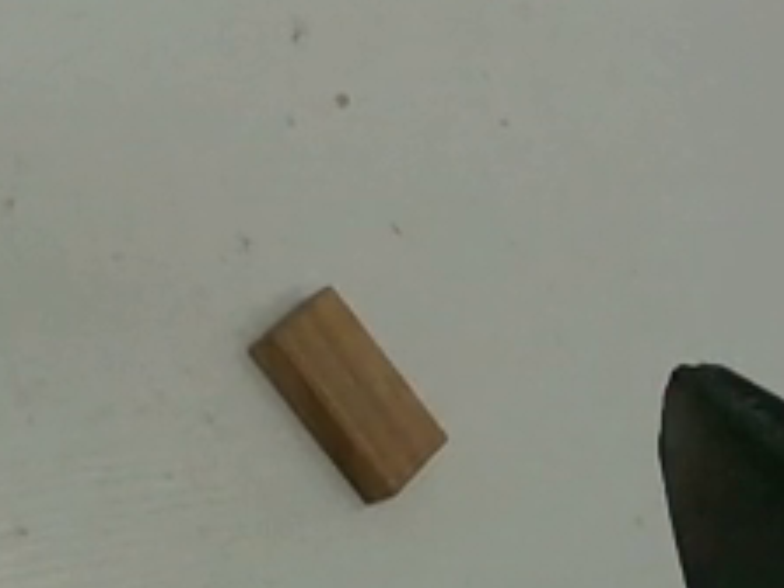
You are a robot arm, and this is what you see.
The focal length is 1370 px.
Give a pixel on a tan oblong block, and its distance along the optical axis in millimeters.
<348, 393>, 405 mm
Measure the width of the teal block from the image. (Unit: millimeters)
Not found
